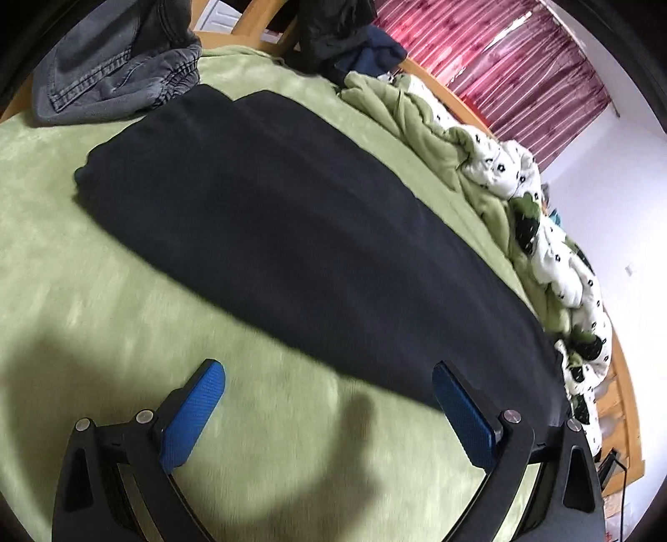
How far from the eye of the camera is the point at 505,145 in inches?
22.50

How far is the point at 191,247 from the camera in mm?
113

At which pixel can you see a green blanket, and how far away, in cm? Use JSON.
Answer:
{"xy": [125, 316], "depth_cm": 8.4}

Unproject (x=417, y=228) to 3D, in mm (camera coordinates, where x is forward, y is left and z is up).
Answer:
(294, -107, 74)

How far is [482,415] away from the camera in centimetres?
6.8

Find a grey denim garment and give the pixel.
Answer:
(117, 67)

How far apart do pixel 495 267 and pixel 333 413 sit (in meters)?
0.55

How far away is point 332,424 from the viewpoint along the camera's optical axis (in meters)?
0.12

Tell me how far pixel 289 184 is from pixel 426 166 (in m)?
0.59

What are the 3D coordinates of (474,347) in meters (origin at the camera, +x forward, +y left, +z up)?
(0.211, -0.137, -0.055)

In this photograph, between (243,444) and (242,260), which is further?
(242,260)

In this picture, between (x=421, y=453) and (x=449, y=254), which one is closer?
(x=421, y=453)

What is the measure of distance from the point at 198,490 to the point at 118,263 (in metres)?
0.10

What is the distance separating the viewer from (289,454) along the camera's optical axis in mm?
95

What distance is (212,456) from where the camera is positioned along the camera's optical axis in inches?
3.04

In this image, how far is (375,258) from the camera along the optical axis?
0.18 metres

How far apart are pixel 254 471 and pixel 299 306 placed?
0.276 ft

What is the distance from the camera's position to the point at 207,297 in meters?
0.11

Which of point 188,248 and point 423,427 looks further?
point 423,427
